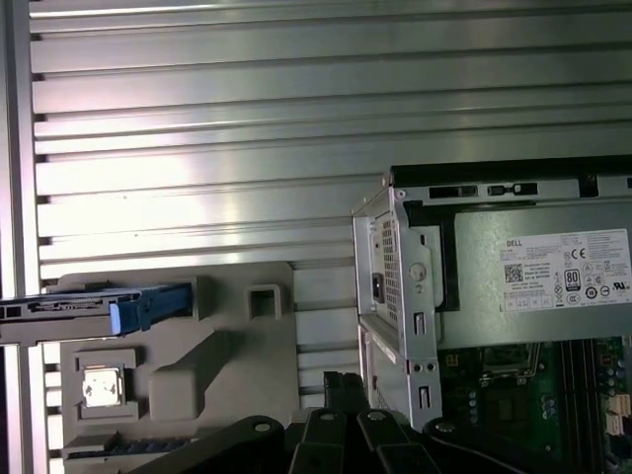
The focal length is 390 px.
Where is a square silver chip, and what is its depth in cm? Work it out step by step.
Position in the image: (102, 385)
Opposite edges: (101, 366), (103, 406)
Apparent size = √((103 − 101)² + (406 − 366)²) = 40 px
Actual size ≈ 3.5 cm
Distance from the camera = focal length × actual size / apparent size = 390 × 3.5 / 40 = 34.1 cm
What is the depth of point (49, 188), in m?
0.370
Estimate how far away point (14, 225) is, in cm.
36.8
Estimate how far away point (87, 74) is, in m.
0.376
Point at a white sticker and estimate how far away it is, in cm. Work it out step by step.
Position in the image: (578, 269)
Opposite edges: (563, 234), (569, 307)
Apparent size = √((569 − 563)² + (307 − 234)²) = 73 px
Actual size ≈ 4.2 cm
Distance from the camera = focal length × actual size / apparent size = 390 × 4.2 / 73 = 22.4 cm
